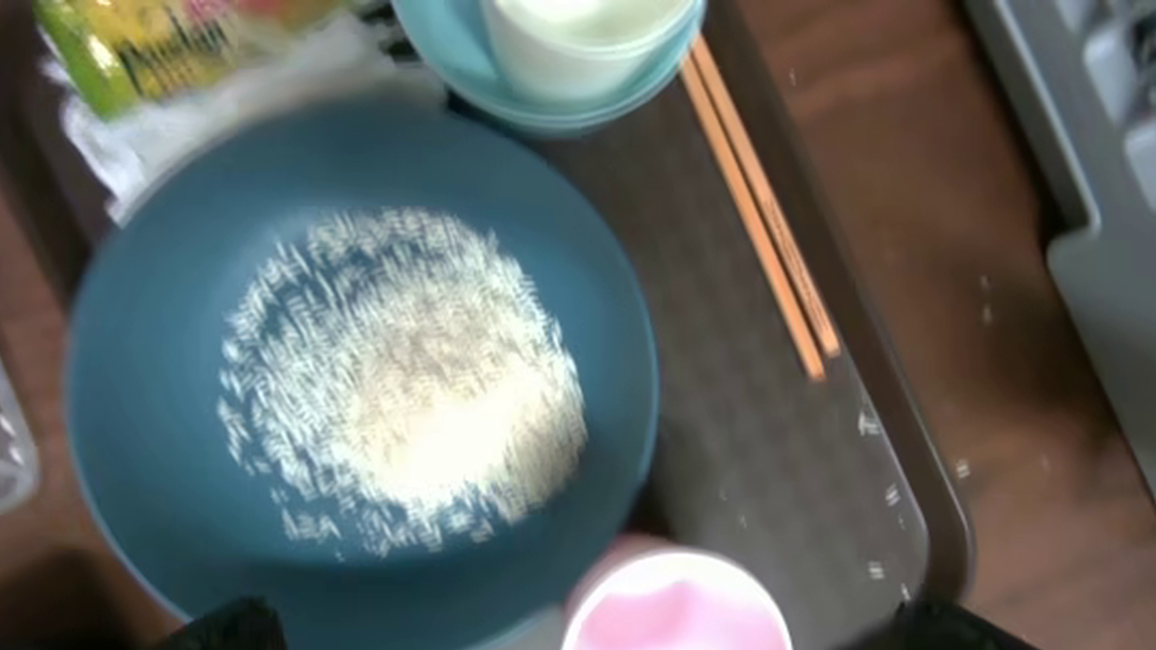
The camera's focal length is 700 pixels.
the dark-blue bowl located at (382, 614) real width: 20 cm
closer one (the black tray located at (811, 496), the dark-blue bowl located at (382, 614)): the dark-blue bowl
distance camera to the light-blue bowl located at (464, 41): 26 cm
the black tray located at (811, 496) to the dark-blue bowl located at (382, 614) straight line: 19 cm
